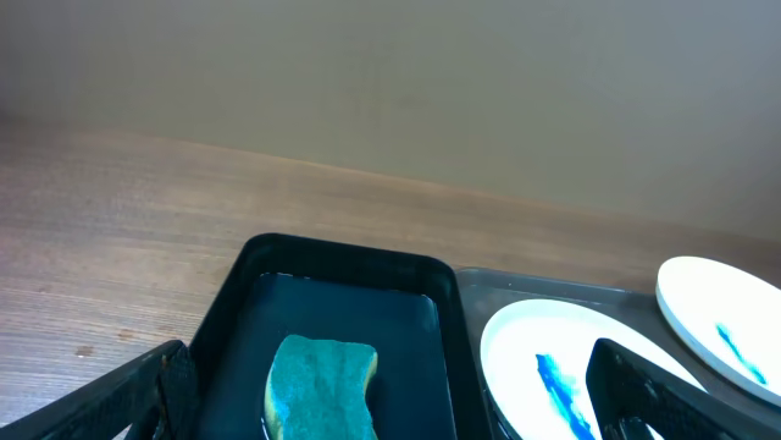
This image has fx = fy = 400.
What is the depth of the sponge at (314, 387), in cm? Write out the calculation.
Real span ≈ 6.1 cm
Opposite edges: (265, 387), (367, 387)
Span in pixels = 367 - 265 = 102 px
Depth = focal length * real span / span in pixels = 400 * 6.1 / 102 = 23.9 cm
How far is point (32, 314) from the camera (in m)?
0.280
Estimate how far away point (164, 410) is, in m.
0.082
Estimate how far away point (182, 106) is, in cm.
55.6
